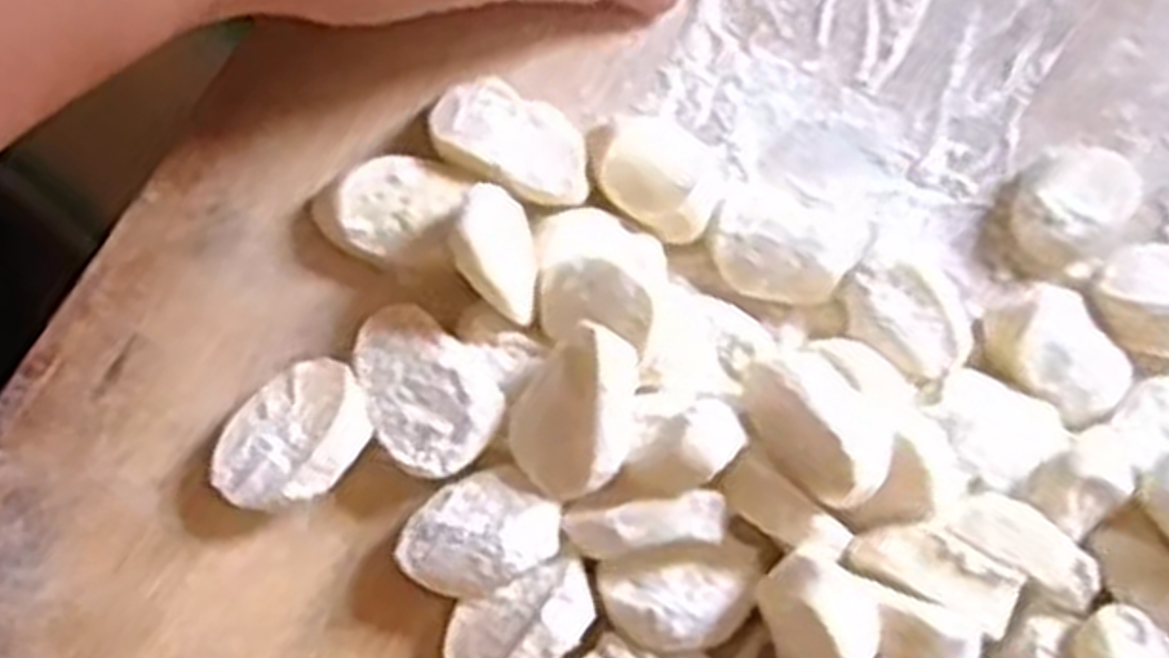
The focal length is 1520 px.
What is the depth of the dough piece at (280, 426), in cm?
31.2
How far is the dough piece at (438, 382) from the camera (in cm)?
31.6
